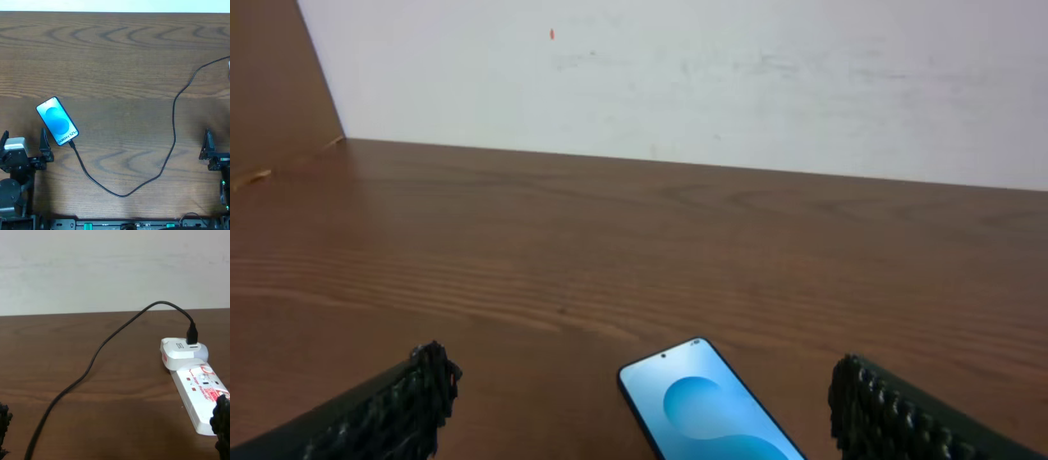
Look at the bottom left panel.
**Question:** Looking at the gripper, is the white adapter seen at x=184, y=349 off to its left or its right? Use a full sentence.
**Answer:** To line up with the white adapter seen at x=184, y=349, the gripper must shift right.

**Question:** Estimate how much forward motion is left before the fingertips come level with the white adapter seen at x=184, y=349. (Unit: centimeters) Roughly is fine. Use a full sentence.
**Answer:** Along the gripper's pointing direction, the white adapter seen at x=184, y=349 lies ahead of the fingertips by 22 centimeters.

